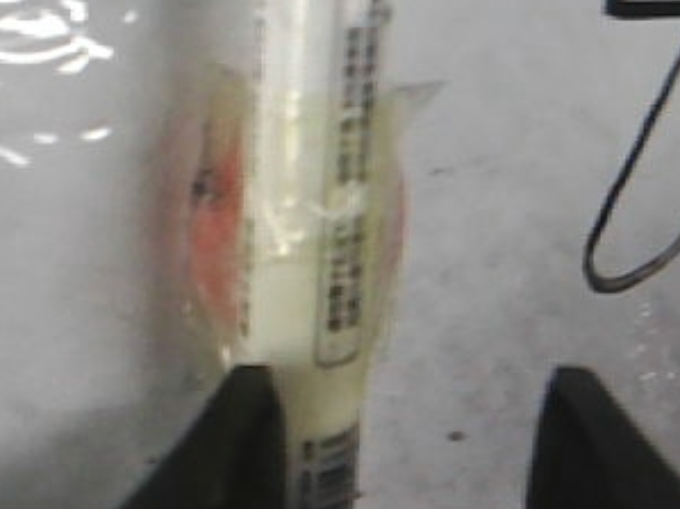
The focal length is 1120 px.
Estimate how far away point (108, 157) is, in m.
0.13
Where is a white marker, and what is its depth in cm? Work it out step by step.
Position in the image: (317, 235)
Edges: (246, 183), (389, 189)
Size in the image = √((389 - 246)² + (189 - 183)²) = 143 px
True size ≈ 1.6 cm
Depth = focal length · true size / size in the image = 1120 · 1.6 / 143 = 12.5 cm
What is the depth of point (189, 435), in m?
0.09
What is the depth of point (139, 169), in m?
0.14
